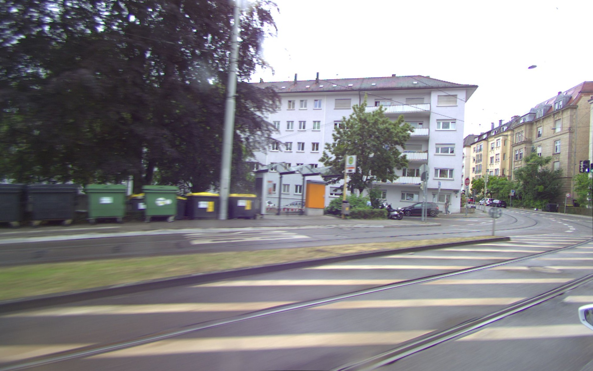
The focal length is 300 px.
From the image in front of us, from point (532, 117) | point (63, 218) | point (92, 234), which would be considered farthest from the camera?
point (532, 117)

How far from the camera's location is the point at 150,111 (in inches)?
546

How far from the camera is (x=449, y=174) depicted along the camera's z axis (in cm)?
3620

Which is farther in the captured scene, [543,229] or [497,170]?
[497,170]

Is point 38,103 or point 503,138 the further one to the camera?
point 503,138

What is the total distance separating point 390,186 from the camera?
38.4 metres

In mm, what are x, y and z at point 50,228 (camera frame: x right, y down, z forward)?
(-8228, 1287, 10063)

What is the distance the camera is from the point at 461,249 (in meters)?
8.19

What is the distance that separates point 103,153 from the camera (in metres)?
13.0

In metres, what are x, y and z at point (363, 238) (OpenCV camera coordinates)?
(2.20, 1.65, 10.30)

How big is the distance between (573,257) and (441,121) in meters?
36.2

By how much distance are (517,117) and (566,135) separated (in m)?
14.5

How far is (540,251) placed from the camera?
8509mm

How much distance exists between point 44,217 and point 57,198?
0.71 metres

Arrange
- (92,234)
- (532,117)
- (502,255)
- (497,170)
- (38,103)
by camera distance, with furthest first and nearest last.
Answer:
(497,170)
(532,117)
(38,103)
(92,234)
(502,255)

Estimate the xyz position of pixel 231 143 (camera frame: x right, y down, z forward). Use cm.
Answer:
(-381, -240, 1717)

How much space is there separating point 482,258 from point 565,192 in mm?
49708

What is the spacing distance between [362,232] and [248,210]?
5.56m

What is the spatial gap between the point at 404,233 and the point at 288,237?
487cm

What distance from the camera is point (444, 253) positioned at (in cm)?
756

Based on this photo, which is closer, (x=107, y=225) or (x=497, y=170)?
(x=107, y=225)

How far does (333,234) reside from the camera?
11.2m

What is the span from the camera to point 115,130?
13.4 m
